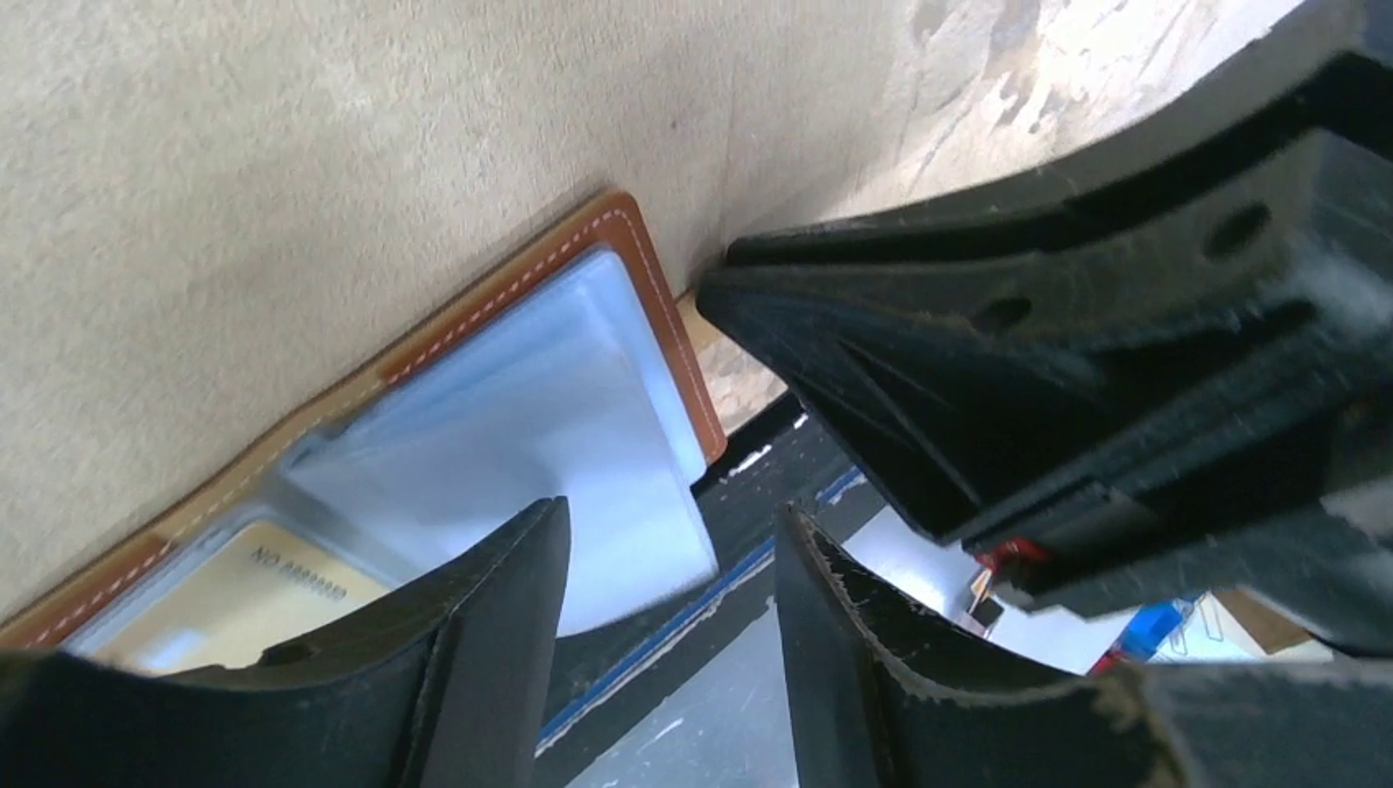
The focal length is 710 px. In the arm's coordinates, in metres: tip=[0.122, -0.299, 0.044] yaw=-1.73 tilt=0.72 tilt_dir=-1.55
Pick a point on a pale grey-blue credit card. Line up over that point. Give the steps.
Pale grey-blue credit card: pixel (528, 396)
Going straight down, the gripper lands at: (595, 444)
Offset right in the image ≈ -0.012 m
Offset up in the image ≈ 0.020 m
Image right, in the arm's axes = (cos(yaw), sin(yaw)) = (cos(-1.73), sin(-1.73)) = (-0.159, -0.987)
Image up, in the arm's axes = (-sin(yaw), cos(yaw)) = (0.987, -0.159)
Move = offset right * image right + offset up * image up = -0.012 * (-0.159, -0.987) + 0.020 * (0.987, -0.159) = (0.022, 0.009) m
Target = tip + move = (0.122, -0.299) + (0.022, 0.009) = (0.144, -0.290) m
Distance to move = sqrt(0.022^2 + 0.009^2) = 0.024 m
Lined up before moving (within 0.02 m)? 0.024 >= 0.02, so no
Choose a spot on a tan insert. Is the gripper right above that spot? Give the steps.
Tan insert: pixel (248, 581)
Going straight down, the gripper lands at: (595, 444)
Offset right in the image ≈ -0.071 m
Offset up in the image ≈ 0.005 m (measured parallel to the ground, though from here the point appears below the landing spot)
Image right, in the arm's axes = (cos(yaw), sin(yaw)) = (cos(-1.73), sin(-1.73)) = (-0.159, -0.987)
Image up, in the arm's axes = (-sin(yaw), cos(yaw)) = (0.987, -0.159)
Move = offset right * image right + offset up * image up = -0.071 * (-0.159, -0.987) + 0.005 * (0.987, -0.159) = (0.016, 0.069) m
Target = tip + move = (0.122, -0.299) + (0.016, 0.069) = (0.138, -0.230) m
Distance to move = sqrt(0.016^2 + 0.069^2) = 0.071 m
Lined up (within 0.02 m)? 0.071 >= 0.02, so no
